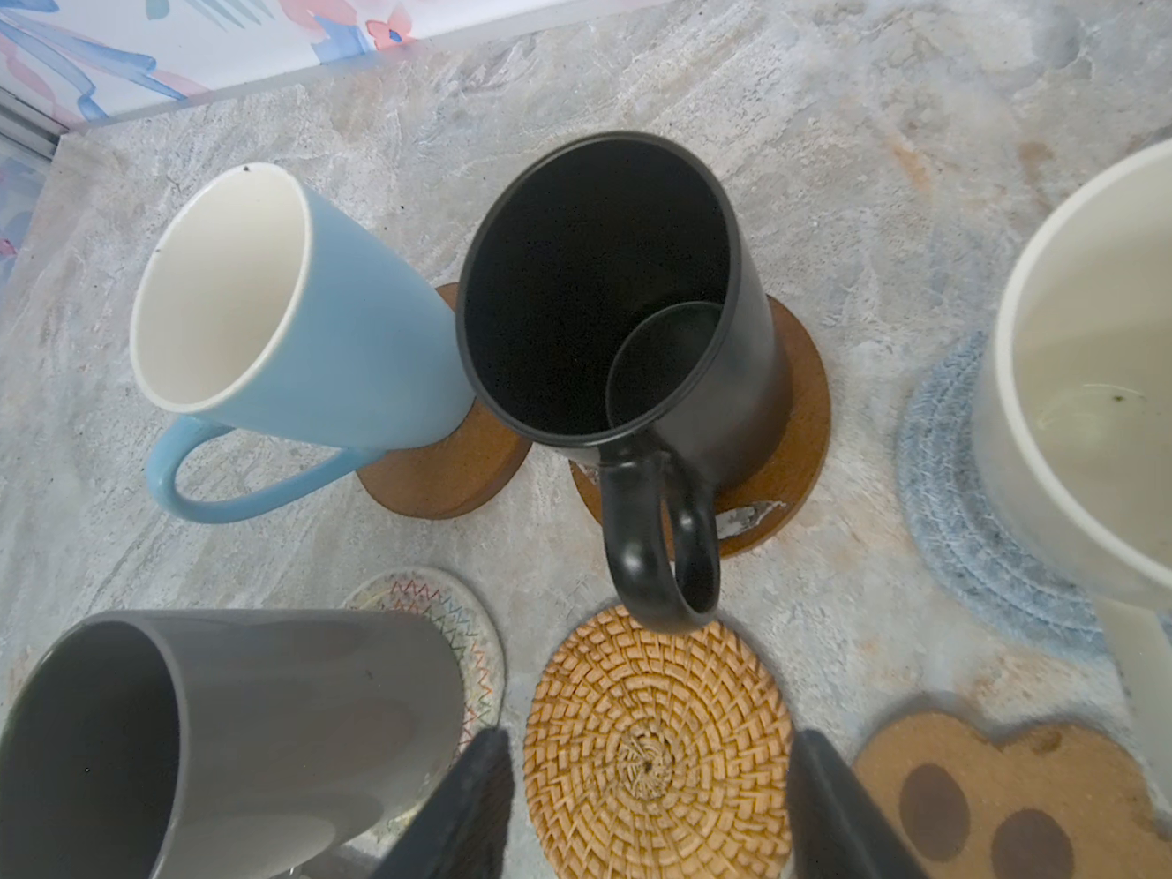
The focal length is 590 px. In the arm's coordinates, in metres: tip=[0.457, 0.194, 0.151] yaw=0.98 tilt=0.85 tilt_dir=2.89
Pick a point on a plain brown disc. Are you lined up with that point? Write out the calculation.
Plain brown disc: pixel (437, 480)
Where the gripper would land if lowered vertically: (771, 687)
Gap right in the image ≈ -0.146 m
Gap up in the image ≈ 0.081 m
Image right, in the arm's axes = (cos(yaw), sin(yaw)) = (cos(0.98), sin(0.98)) = (0.557, 0.830)
Image up, in the arm's axes = (-sin(yaw), cos(yaw)) = (-0.830, 0.557)
Move = gap right × image right + gap up × image up = -0.146 × (0.557, 0.830) + 0.081 × (-0.830, 0.557) = (-0.149, -0.076) m
New position = tip + move = (0.457, 0.194) + (-0.149, -0.076) = (0.308, 0.118) m
Distance to move = √((-0.149)² + (-0.076)²) = 0.167 m
Lined up (within 0.02 m)? 0.167 ≥ 0.02, so no
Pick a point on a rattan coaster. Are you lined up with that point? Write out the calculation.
Rattan coaster: pixel (660, 726)
Where the gripper would land if lowered vertically: (771, 687)
Gap right in the image ≈ -0.042 m
Gap up in the image ≈ -0.013 m
Image right, in the arm's axes = (cos(yaw), sin(yaw)) = (cos(0.98), sin(0.98)) = (0.557, 0.830)
Image up, in the arm's axes = (-sin(yaw), cos(yaw)) = (-0.830, 0.557)
Move = gap right × image right + gap up × image up = -0.042 × (0.557, 0.830) + (-0.013) × (-0.830, 0.557) = (-0.013, -0.042) m
New position = tip + move = (0.457, 0.194) + (-0.013, -0.042) = (0.444, 0.152) m
Distance to move = √((-0.013)² + (-0.042)²) = 0.044 m
Lined up (within 0.02 m)? 0.044 ≥ 0.02, so no
